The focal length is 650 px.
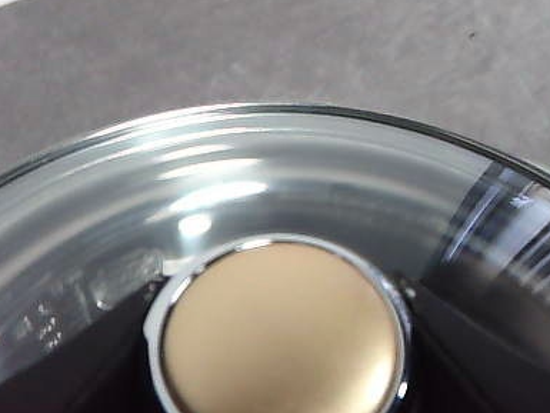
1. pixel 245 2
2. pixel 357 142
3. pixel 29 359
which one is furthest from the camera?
pixel 245 2

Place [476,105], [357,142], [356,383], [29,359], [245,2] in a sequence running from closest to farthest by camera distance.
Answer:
[356,383] < [29,359] < [357,142] < [476,105] < [245,2]

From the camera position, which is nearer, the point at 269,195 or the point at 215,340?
the point at 215,340

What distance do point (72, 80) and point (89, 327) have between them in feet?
1.297

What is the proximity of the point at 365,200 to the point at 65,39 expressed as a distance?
387 mm

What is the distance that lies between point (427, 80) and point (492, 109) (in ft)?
0.167

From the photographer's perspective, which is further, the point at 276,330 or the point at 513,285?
the point at 513,285

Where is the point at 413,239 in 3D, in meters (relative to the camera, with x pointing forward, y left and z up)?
(0.184, -0.039, -0.009)

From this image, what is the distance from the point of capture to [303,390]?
0.318ft

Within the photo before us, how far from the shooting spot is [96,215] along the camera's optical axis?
183 millimetres

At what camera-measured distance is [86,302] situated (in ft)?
0.581

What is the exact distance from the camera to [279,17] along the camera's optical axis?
52.1 cm

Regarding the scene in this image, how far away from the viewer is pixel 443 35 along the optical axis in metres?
0.507

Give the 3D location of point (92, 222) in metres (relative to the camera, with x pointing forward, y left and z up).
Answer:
(0.182, 0.051, -0.004)

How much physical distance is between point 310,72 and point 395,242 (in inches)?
12.26

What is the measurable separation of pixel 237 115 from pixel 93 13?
0.378m

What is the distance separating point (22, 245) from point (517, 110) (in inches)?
14.58

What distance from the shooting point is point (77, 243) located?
0.590 ft

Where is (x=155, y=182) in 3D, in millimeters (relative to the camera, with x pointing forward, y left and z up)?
(188, 35, 7)

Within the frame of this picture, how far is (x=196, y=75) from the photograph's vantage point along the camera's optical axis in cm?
47.2

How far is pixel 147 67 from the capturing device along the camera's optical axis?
47.7 cm

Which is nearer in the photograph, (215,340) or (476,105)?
(215,340)

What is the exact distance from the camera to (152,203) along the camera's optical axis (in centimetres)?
18.6
